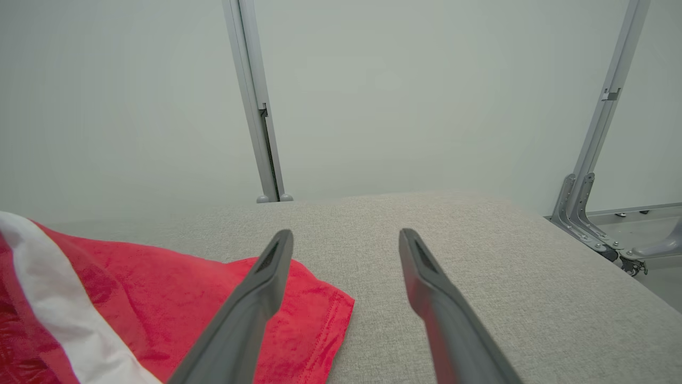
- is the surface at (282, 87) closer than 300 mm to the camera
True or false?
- False.
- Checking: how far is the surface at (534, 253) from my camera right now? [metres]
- 0.312 m.
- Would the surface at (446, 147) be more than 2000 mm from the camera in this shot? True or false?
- False.
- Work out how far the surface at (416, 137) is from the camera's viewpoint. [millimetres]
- 768 mm.
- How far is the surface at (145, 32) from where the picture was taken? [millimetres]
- 605 mm.
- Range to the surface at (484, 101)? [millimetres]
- 730 mm.
